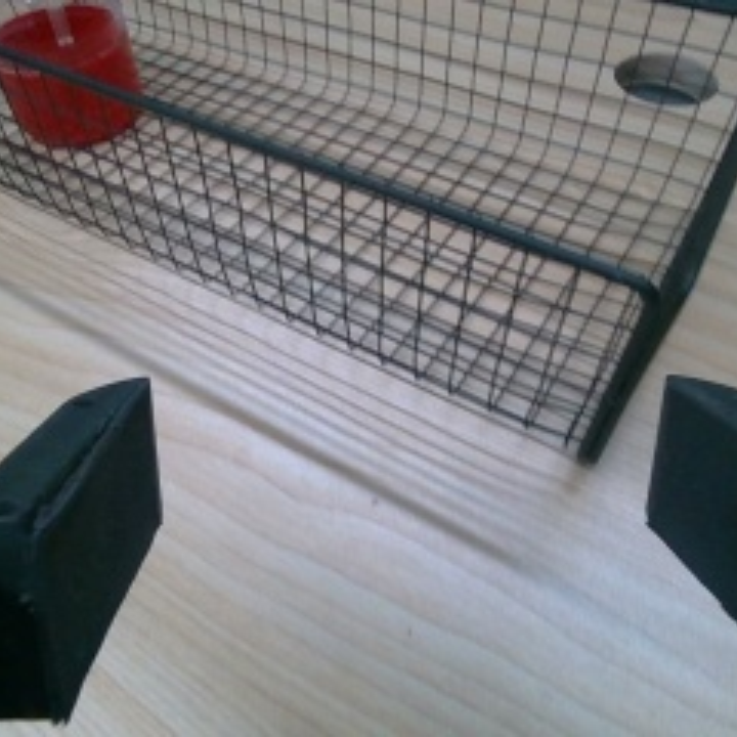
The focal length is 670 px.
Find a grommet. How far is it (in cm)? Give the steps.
Position in the image: (670, 75)
Endpoints: (615, 79), (717, 79)
Size in the image = 717 − 615 = 102 px
Real size ≈ 4.9 cm
Depth = focal length × real size ÷ size in the image = 670 × 4.9 ÷ 102 = 32.2 cm
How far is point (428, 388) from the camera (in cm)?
22.9
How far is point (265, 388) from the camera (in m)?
0.232
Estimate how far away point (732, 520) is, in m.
0.081
